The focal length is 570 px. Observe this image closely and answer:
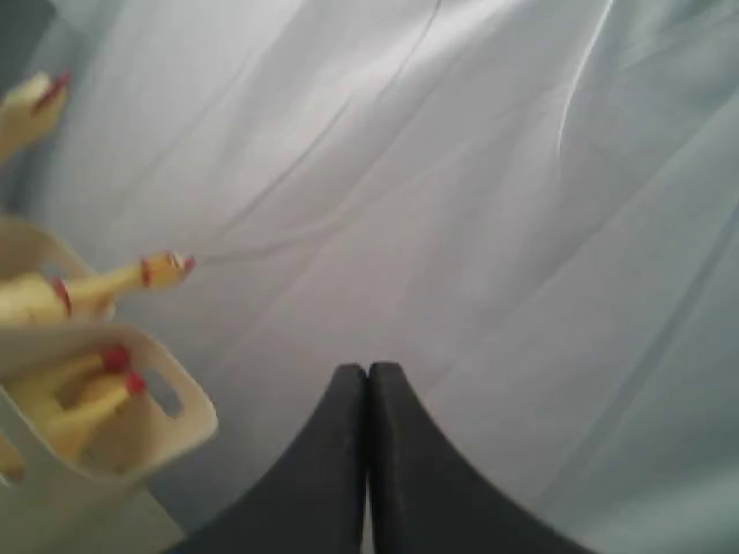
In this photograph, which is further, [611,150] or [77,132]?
[77,132]

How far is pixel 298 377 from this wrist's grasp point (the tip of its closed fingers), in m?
0.69

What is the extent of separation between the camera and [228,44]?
851 millimetres

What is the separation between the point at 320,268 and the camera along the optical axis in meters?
0.79

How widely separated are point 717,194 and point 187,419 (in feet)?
2.21

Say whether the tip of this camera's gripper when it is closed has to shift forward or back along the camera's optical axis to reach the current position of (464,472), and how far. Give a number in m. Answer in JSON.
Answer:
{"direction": "back", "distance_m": 0.043}

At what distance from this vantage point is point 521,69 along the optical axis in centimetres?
74.2

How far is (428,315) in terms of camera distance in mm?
751

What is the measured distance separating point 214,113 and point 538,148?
0.47m

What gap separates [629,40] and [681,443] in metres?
0.49

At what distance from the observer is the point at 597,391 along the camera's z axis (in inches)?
27.64

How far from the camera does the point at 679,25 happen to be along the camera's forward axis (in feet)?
2.31

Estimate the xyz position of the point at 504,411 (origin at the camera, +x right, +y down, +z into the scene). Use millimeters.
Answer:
(173, 202, 725)

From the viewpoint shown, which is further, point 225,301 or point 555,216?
point 225,301

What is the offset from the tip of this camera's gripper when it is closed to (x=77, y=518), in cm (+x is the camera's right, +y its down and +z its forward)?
(-23.5, 18.2, 34.4)

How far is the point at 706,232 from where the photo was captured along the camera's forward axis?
684mm

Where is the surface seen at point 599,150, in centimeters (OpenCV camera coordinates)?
(29.1, -12.8, 71.6)

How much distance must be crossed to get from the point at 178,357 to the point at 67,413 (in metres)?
0.26

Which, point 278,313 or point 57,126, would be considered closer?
point 278,313

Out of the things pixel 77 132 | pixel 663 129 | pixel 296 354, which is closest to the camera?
pixel 663 129

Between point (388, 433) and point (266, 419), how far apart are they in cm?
75.1

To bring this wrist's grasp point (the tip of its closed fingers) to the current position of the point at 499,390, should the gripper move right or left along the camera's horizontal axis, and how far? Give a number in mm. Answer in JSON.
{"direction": "right", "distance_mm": 166}

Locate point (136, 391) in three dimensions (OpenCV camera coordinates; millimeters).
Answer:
(-257, 156, 639)

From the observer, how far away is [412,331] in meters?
0.76

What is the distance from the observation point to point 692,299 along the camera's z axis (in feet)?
2.24

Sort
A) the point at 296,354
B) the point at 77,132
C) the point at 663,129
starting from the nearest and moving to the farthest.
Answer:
the point at 663,129 < the point at 296,354 < the point at 77,132

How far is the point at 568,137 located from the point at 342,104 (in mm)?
305
